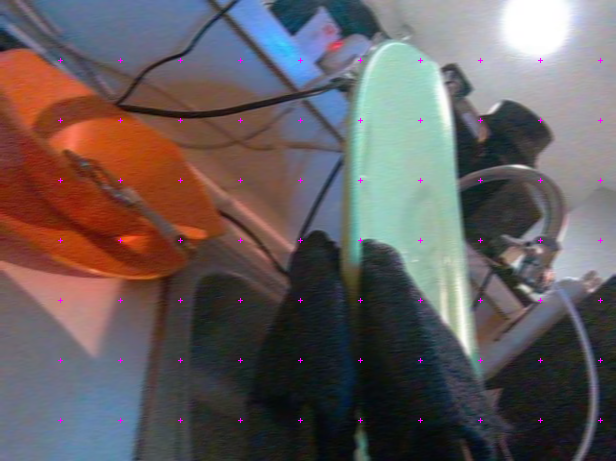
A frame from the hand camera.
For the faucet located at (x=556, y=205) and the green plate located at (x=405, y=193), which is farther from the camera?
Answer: The faucet
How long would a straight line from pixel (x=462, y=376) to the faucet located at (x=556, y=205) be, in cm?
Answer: 43.0 cm
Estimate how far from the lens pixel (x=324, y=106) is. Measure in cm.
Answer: 47.9 cm
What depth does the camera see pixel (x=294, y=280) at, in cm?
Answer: 7.9 cm
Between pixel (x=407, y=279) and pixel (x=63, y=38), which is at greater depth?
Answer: Pixel (x=63, y=38)
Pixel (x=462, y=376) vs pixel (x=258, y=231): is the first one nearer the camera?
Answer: Yes
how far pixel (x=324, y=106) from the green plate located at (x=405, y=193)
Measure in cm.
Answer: 32.8 cm
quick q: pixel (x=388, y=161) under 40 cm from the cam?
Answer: Yes
